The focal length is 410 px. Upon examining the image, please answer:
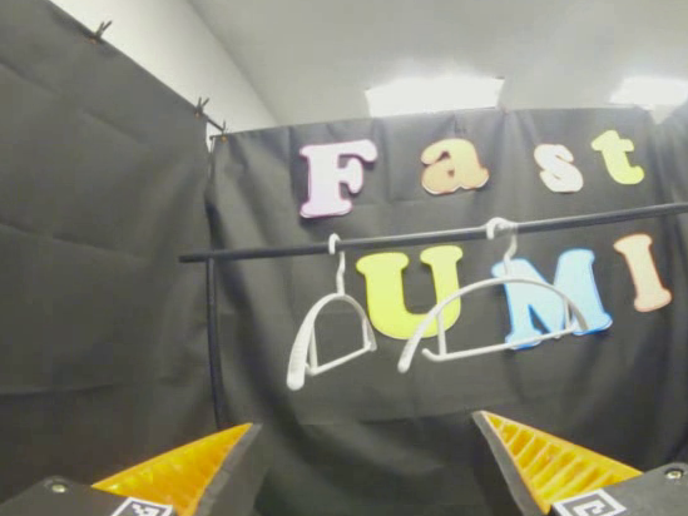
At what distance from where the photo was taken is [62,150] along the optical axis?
97.9cm

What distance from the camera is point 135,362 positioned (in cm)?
116.4

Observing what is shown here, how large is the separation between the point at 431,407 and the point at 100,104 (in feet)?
5.487

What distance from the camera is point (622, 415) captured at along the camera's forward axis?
1.093m

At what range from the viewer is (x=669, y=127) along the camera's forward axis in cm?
112.6

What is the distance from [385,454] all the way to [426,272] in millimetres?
760

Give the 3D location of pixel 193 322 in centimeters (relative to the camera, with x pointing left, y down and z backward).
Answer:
(59.8, 30.2, -150.8)

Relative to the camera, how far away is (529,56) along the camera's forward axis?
250.1 centimetres

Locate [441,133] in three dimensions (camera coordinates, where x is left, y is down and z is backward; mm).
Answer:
(-413, -591, -1575)

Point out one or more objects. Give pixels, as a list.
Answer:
- rail [466,234]

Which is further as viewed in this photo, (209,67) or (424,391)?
(209,67)

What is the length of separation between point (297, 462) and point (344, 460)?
165mm

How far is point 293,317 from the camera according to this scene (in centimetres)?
144.8

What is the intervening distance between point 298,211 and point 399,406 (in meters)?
0.928

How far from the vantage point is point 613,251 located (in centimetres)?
127.6

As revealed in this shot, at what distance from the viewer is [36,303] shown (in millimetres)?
840

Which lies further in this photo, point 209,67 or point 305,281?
point 209,67

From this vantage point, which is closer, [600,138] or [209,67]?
[600,138]
